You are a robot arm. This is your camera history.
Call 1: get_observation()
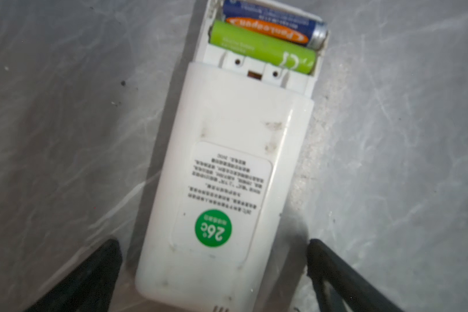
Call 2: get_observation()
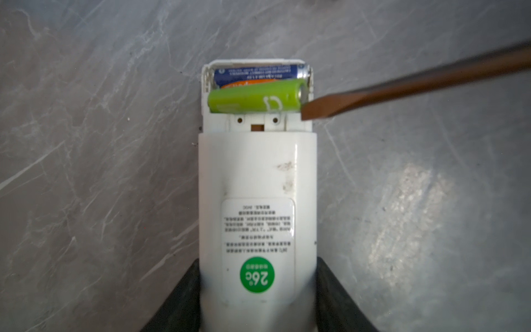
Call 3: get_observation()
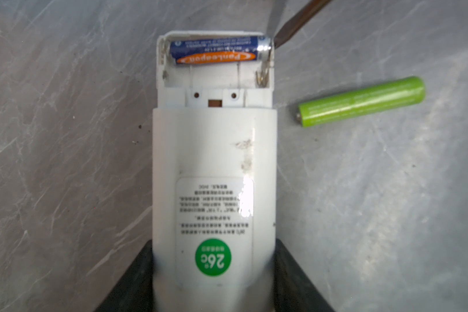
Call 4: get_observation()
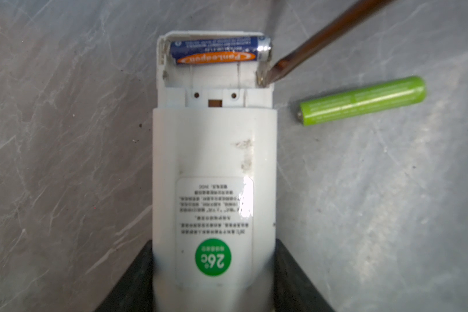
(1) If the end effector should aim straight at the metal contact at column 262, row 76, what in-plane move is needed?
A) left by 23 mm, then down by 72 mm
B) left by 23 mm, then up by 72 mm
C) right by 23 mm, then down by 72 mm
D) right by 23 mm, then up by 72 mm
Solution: D
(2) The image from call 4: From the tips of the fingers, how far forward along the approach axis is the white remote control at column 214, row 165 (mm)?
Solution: 6 mm.
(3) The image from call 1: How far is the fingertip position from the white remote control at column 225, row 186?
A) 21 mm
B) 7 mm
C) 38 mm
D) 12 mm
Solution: C
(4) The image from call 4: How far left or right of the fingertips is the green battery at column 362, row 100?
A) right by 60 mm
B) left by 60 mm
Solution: A
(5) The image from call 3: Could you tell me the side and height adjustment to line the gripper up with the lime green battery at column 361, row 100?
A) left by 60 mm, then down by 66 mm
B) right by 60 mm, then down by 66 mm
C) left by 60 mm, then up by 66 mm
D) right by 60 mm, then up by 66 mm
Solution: D
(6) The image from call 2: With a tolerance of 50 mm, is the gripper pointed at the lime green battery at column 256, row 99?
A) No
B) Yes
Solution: A
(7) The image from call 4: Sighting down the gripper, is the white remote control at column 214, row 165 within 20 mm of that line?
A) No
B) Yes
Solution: A
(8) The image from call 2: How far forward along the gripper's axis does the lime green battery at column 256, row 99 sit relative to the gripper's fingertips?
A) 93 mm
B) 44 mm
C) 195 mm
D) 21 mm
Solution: D
